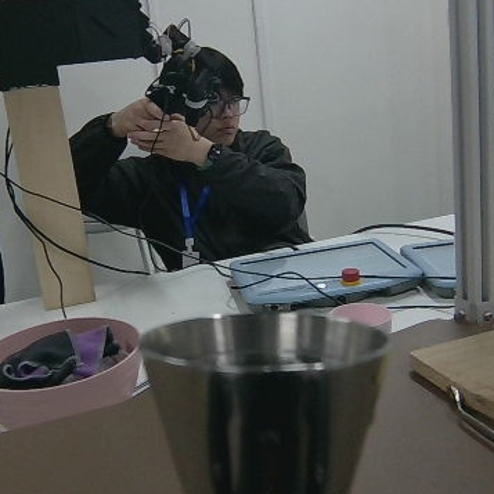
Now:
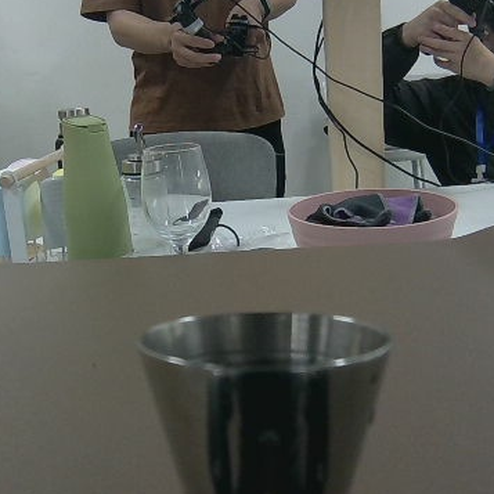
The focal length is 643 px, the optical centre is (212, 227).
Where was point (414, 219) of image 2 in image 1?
[103, 355]
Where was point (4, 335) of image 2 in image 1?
out of view
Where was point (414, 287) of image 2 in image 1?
out of view
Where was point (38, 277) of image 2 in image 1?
out of view
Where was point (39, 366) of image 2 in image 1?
out of view
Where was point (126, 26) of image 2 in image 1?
out of view
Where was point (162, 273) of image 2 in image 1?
out of view
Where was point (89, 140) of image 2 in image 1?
out of view
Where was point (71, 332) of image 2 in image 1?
out of view
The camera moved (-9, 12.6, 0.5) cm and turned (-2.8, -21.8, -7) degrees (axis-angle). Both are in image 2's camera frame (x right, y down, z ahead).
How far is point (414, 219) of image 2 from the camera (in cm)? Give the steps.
Match in image 1: (103, 355)
Lens distortion: small
Corrected for the turn = (103, 355) rotated by (2.8, 21.8, 7) degrees = (337, 324)
Shift in y = 324 - 219 = 105 px
Pixels from centre = 324 - 227 = 97 px
Depth = (focal length × move down - pixels from centre × move ahead) / shift = (643 × 12.6 - 97 × 0.5) / 105 = (8101.8 - 48.5) / 105 = 8053.3 / 105 = 76.7 cm
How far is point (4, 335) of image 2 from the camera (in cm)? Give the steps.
Match in image 1: out of view, so can't triangulate
Estimated depth ≈ 46.8 cm
